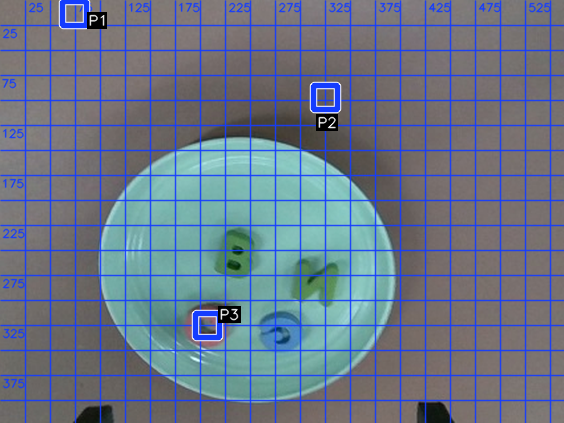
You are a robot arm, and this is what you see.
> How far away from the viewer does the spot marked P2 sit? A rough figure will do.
33 cm
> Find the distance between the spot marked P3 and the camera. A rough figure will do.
39 cm
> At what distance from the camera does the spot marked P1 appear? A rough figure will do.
32 cm
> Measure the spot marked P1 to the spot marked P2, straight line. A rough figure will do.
16 cm
